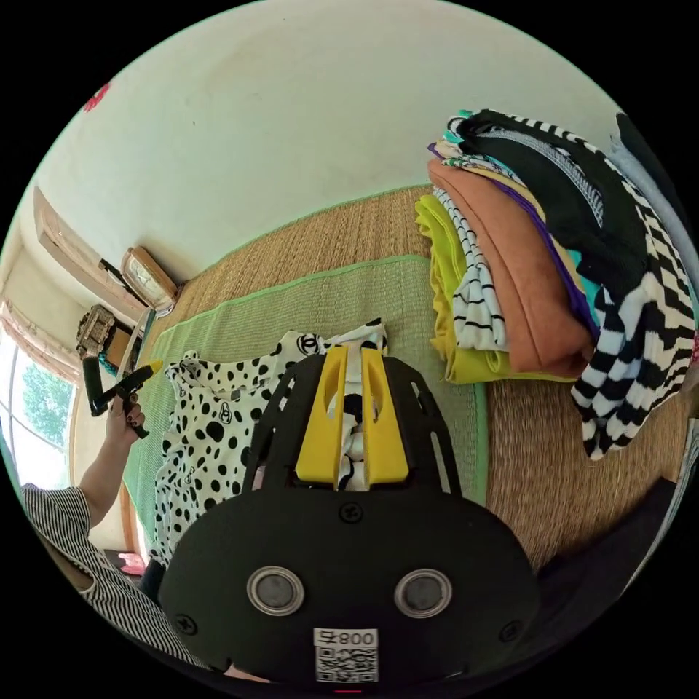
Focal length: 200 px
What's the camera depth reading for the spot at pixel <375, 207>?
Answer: approx. 34.7 cm
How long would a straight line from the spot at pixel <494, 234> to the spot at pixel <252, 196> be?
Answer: approx. 54.3 cm
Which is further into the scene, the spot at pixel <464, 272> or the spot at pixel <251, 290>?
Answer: the spot at pixel <251, 290>
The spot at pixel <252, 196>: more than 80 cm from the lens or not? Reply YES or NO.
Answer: NO
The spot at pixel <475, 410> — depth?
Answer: approx. 15.8 cm
